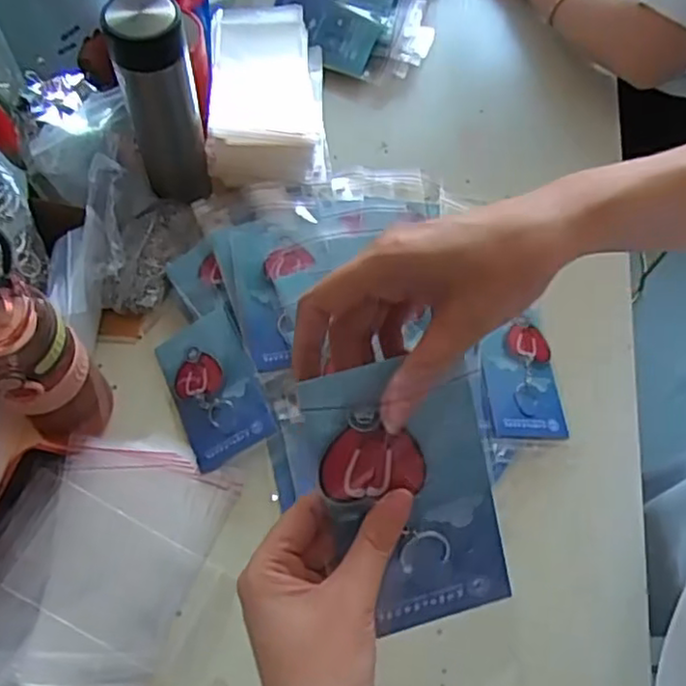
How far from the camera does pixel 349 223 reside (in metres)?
0.649

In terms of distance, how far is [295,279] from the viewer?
625 millimetres

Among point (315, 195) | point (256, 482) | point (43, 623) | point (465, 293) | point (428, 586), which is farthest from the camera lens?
point (315, 195)

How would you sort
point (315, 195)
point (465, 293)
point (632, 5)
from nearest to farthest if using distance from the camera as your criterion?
point (465, 293)
point (315, 195)
point (632, 5)

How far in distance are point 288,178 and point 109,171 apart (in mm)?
178

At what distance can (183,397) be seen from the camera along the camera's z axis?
0.615 m

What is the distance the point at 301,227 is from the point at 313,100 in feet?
0.597

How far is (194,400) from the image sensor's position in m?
0.610

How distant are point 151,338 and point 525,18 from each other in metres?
0.714

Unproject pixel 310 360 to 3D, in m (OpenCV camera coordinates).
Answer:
(-0.016, 0.008, 0.322)

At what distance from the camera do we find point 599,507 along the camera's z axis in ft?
1.984

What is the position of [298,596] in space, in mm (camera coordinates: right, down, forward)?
(-19, 111, 292)

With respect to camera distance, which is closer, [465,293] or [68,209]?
[465,293]

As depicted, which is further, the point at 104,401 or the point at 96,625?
the point at 104,401

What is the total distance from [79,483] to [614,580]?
46.0cm

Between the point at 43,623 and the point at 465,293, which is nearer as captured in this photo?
the point at 465,293

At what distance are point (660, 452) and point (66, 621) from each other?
1.982ft

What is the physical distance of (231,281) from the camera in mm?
635

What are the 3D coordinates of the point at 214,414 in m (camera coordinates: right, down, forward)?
(-0.116, 0.064, 0.601)

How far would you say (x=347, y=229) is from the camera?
0.642m

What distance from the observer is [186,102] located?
62.9 cm

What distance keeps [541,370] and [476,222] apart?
374mm

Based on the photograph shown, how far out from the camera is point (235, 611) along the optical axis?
54.2cm
